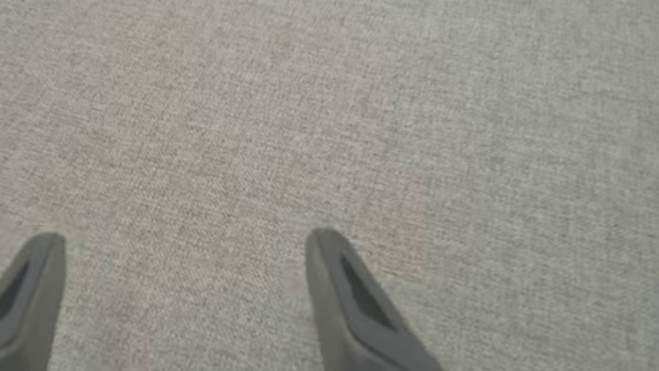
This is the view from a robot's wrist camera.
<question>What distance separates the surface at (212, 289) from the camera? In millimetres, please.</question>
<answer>About 140 millimetres.</answer>
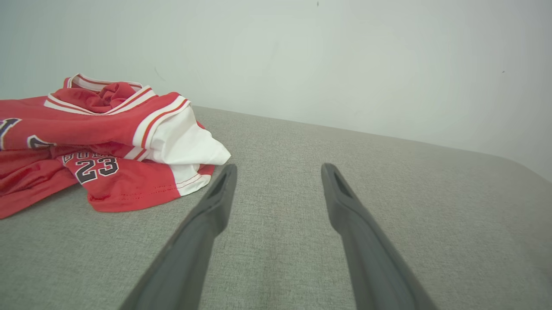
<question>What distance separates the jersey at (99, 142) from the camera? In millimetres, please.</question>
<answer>About 214 millimetres.</answer>
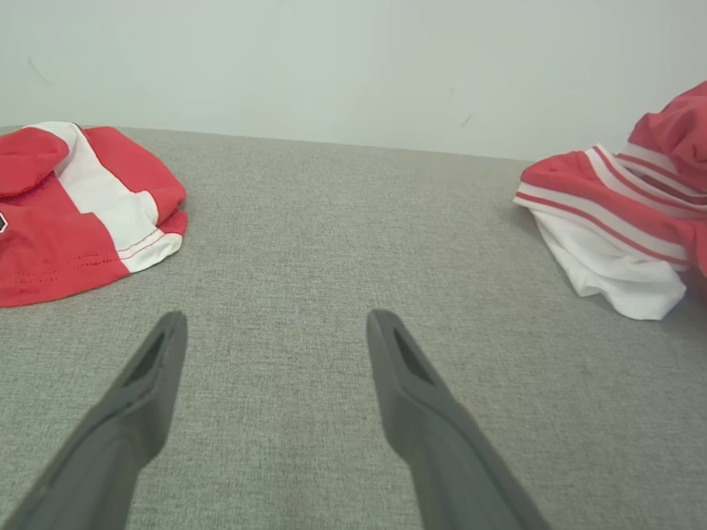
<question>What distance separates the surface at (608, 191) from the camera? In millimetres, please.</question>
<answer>About 311 millimetres.</answer>
